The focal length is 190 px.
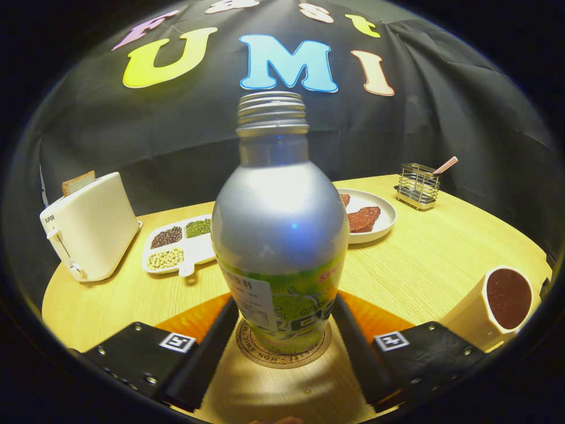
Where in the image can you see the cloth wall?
(464,118)

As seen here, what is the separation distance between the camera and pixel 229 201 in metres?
0.07

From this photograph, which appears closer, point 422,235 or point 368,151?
point 422,235

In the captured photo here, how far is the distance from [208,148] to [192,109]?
142 mm

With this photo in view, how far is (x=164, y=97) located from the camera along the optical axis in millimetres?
357

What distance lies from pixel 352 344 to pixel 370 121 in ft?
2.57

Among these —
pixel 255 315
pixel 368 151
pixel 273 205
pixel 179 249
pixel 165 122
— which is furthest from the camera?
pixel 368 151

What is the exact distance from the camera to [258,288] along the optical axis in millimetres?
72

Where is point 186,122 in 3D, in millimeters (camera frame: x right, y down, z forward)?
(-258, -280, 421)

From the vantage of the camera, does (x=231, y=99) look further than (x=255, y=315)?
Yes

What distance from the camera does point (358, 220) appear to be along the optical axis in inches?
11.91

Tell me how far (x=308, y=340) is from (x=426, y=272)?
19.4 cm

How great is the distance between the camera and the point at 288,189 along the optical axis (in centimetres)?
6.9

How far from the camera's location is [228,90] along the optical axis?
424mm

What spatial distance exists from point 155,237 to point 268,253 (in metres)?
0.31

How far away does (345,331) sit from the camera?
0.09 metres

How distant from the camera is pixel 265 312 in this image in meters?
0.08

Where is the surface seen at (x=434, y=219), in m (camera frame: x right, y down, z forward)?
(0.319, 0.014, 0.313)

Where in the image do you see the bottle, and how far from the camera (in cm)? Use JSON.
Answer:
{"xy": [281, 235], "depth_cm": 6.4}

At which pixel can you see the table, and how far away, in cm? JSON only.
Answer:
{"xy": [434, 265], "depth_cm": 19.8}
